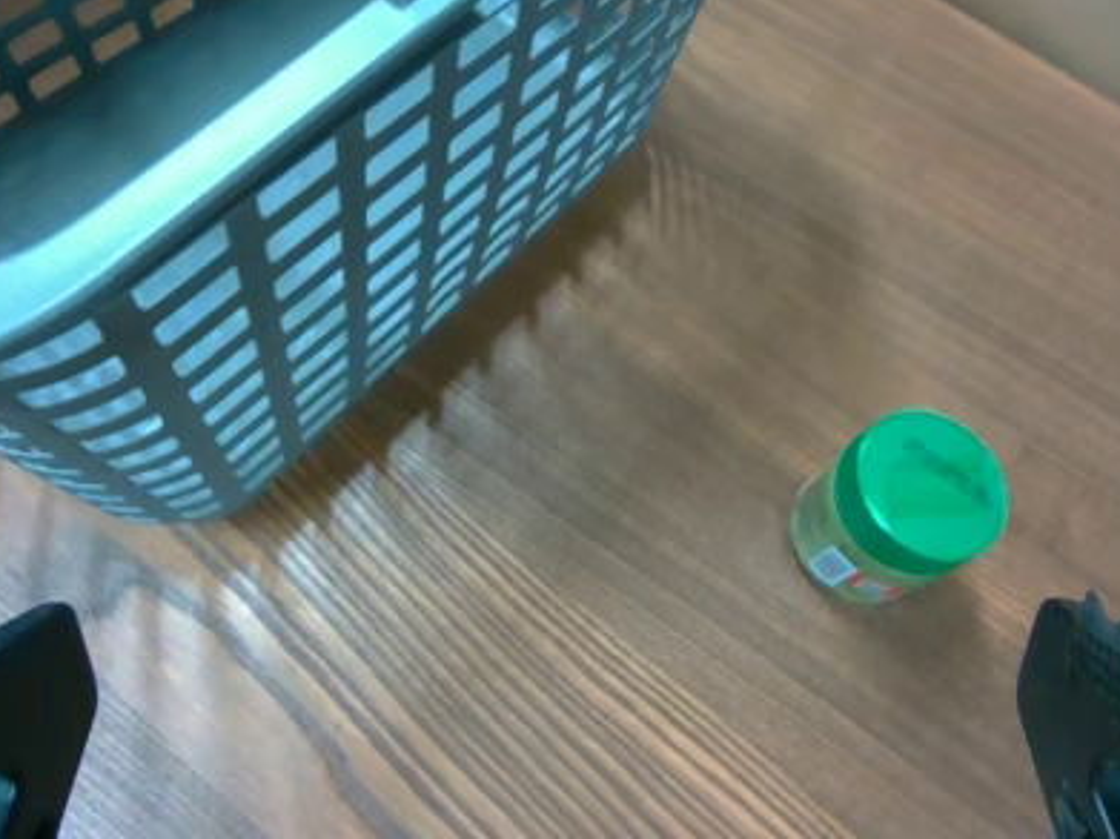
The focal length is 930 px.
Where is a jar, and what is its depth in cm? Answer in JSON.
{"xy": [906, 508], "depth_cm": 37.5}
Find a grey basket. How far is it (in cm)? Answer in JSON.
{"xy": [136, 90], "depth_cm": 50.6}
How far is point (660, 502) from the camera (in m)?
0.451
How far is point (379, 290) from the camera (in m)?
0.337
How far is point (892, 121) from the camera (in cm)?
59.6
